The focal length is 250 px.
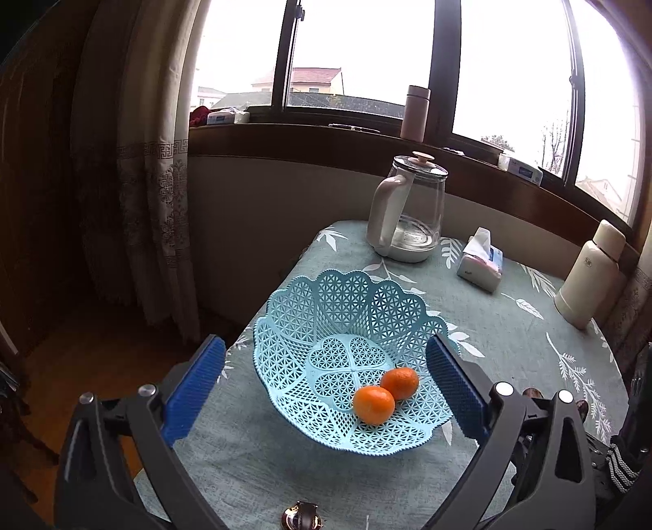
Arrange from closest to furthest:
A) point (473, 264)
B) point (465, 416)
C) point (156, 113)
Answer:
point (465, 416) < point (473, 264) < point (156, 113)

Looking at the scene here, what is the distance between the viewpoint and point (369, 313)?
1.029 ft

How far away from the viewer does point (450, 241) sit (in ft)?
1.884

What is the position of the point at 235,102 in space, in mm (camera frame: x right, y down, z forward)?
(-334, -625, 764)

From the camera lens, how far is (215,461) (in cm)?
15.0

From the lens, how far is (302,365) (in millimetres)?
254

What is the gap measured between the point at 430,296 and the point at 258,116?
0.801 metres

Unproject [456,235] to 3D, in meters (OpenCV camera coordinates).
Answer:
(0.386, -0.092, 0.650)

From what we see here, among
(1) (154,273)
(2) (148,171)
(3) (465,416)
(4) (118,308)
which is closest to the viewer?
(3) (465,416)

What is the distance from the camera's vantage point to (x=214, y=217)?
0.866m

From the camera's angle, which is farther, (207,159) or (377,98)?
(207,159)

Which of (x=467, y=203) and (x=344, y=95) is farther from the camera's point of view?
(x=344, y=95)

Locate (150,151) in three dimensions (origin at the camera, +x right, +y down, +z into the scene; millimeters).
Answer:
(-611, -409, 658)

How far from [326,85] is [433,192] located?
0.585 meters

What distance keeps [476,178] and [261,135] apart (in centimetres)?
64.6

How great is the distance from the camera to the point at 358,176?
0.662 metres

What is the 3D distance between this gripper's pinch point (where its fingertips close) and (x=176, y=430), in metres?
0.088

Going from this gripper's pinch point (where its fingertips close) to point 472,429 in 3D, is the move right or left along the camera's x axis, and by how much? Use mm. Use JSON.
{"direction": "right", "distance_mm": 51}

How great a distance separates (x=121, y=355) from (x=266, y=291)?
0.860 m

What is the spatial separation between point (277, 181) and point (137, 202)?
57.7cm

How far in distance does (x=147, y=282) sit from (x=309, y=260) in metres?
0.921

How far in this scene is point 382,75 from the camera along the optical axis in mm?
628

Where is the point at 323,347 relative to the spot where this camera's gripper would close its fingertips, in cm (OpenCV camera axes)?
(0.0, 5.8, 14.7)

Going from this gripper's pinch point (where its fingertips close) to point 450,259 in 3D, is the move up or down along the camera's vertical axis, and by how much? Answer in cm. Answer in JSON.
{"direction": "up", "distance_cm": 5.1}

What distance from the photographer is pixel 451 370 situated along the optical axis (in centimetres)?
8.3

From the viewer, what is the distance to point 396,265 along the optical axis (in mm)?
464

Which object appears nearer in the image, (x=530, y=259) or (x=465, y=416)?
(x=465, y=416)
